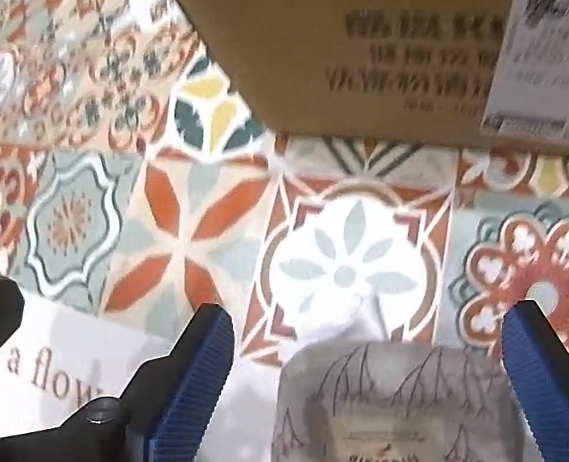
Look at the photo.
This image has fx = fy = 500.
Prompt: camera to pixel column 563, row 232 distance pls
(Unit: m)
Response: 0.201

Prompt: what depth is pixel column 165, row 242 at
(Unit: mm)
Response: 268

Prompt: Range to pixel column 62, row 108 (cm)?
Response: 33.8

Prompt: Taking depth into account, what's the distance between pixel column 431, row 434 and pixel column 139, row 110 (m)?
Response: 0.254

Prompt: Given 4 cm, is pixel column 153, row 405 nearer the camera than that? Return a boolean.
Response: false

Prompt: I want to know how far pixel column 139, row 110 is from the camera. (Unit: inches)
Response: 12.2

